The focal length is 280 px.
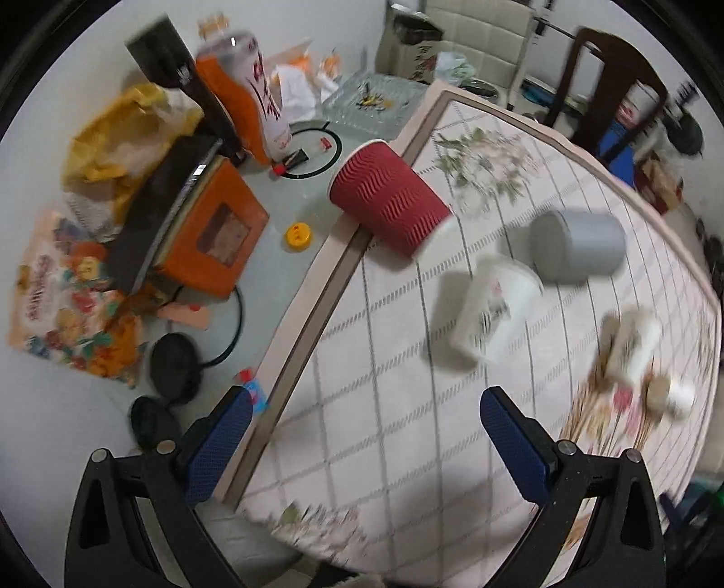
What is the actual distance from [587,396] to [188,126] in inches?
21.99

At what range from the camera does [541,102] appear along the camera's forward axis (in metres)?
1.227

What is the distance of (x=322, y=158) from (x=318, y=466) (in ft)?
1.249

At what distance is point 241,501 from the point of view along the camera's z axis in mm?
250

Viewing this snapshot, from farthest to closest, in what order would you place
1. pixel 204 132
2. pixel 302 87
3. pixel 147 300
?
pixel 302 87
pixel 147 300
pixel 204 132

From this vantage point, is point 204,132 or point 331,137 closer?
point 204,132

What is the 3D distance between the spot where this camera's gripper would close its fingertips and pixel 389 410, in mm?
157

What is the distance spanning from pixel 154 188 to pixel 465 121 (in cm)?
42.4

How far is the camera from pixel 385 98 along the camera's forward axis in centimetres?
34.0

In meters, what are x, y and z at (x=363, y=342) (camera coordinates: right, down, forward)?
(-0.001, 0.036, 0.283)

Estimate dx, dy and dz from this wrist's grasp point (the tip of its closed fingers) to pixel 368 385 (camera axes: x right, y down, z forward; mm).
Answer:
(5, 45, 144)

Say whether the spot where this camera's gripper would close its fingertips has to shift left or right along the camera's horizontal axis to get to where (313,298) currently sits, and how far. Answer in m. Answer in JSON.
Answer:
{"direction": "left", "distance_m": 0.054}

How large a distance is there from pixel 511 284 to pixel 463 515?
0.260 meters

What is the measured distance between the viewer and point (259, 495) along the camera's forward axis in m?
0.252

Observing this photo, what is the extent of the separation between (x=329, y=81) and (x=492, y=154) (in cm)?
27.3

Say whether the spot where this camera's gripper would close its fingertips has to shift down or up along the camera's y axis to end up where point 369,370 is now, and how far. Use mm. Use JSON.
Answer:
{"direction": "down", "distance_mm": 30}

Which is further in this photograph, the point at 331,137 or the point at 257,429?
the point at 331,137

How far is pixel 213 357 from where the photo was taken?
29.4cm

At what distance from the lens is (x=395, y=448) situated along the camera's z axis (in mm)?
260

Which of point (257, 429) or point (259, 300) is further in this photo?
point (259, 300)

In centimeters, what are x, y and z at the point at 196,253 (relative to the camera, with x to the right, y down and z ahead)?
(-15.6, -5.0, 22.1)

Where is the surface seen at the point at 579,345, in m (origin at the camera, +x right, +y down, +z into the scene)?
(0.269, 0.048, 0.268)

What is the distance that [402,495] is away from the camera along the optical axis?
248 mm

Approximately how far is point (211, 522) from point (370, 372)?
30.6cm

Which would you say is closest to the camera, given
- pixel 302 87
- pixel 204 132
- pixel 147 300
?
pixel 204 132

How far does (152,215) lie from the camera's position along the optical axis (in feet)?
0.611

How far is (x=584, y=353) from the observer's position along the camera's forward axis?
26.5 centimetres
